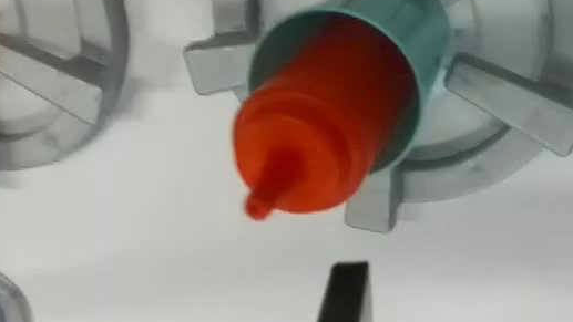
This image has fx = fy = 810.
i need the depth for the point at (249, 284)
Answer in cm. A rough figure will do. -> ~37 cm
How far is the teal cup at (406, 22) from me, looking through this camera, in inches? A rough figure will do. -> ~10 in
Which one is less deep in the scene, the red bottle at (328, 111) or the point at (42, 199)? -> the red bottle at (328, 111)
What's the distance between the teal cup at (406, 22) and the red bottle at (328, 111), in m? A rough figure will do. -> ~0.06 m
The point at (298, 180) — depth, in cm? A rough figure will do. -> ~20 cm
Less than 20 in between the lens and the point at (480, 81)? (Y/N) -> Y
